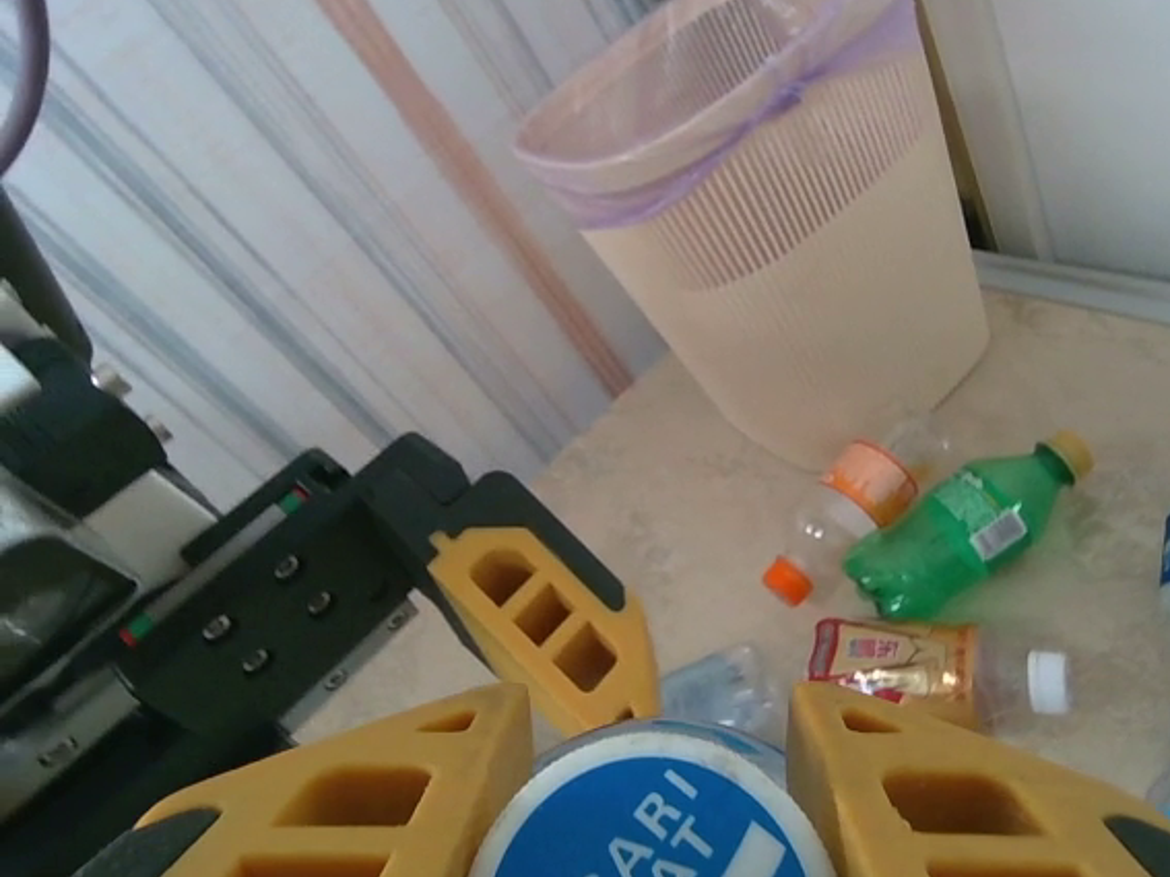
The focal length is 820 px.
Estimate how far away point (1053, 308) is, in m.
0.630
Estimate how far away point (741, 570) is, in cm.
60.4
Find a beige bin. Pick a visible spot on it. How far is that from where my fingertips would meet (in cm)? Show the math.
Where the fingertips would meet: pixel (661, 719), depth ≈ 9.4 cm
Beige bin: pixel (805, 308), depth ≈ 51.9 cm
Ahead = object depth - fingertip depth = 51.9 - 9.4 = 42.5 cm
Right of the fingertips ≈ 9.5 cm
Down from the fingertips ≈ -10.9 cm
Straight-line distance = sqrt(ahead^2 + right^2 + down^2) = sqrt(42.5^2 + 9.5^2 + (-10.9)^2) = 44.9 cm
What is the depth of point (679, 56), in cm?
64.2
